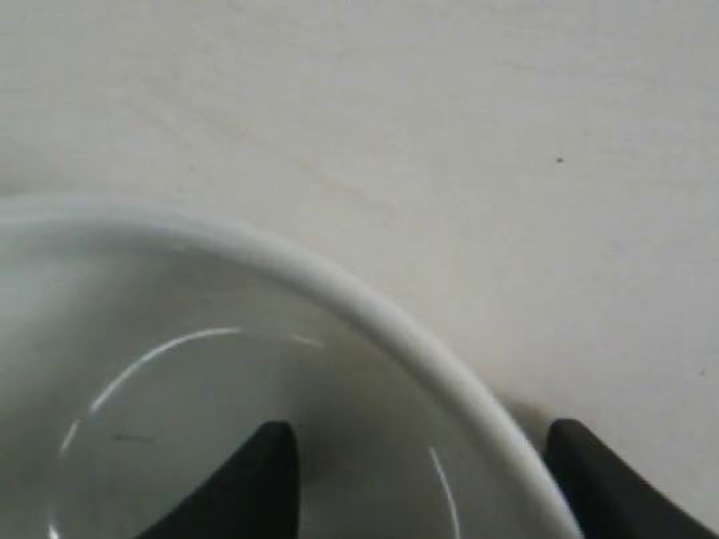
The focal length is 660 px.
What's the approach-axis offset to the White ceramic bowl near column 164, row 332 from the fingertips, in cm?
1.3 cm
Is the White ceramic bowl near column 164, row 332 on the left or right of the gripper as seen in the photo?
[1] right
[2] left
2
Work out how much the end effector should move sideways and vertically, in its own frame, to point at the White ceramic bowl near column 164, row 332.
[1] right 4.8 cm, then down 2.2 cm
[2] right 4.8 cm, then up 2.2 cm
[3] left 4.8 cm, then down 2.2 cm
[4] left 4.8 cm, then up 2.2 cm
4
